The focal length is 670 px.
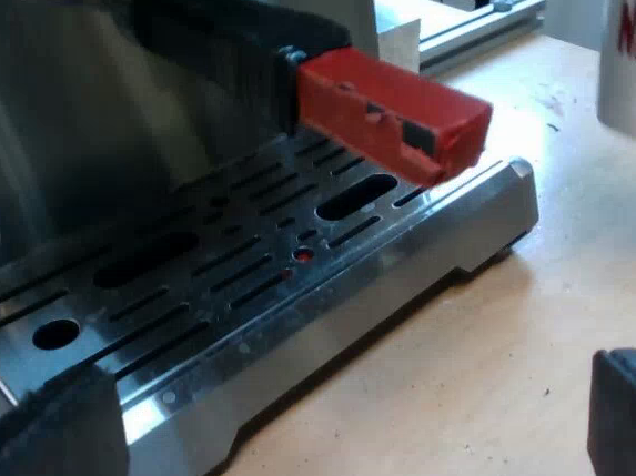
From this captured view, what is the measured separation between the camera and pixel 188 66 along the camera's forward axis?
7.88 inches

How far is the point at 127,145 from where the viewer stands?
1.130ft

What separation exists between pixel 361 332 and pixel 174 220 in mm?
114

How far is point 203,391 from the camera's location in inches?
10.67

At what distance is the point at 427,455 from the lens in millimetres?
301

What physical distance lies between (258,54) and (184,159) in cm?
20.9

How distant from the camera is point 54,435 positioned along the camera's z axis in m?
0.10

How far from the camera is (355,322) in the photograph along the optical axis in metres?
0.32

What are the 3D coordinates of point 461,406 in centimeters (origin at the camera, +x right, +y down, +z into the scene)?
(6.9, 8.2, 32.2)

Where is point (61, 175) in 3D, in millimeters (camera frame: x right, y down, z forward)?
(-121, -29, 327)

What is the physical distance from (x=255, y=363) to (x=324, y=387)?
0.06m

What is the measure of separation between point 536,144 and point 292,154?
218 mm

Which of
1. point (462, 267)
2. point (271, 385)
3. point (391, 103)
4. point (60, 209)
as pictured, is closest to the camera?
point (391, 103)

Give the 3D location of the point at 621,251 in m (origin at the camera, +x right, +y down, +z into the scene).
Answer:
(0.187, 0.008, 0.412)

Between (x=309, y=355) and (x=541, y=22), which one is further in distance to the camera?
(x=541, y=22)

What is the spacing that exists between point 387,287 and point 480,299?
76mm

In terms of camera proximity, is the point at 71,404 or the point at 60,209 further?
the point at 60,209

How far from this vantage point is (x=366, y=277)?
0.32m

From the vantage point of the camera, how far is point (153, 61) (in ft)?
1.10

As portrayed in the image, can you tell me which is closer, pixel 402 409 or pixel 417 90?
pixel 417 90

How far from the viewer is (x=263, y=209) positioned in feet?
1.19

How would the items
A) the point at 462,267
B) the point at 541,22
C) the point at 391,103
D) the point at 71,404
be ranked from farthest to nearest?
the point at 541,22 > the point at 462,267 > the point at 391,103 > the point at 71,404

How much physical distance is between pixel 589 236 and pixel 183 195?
0.25 meters
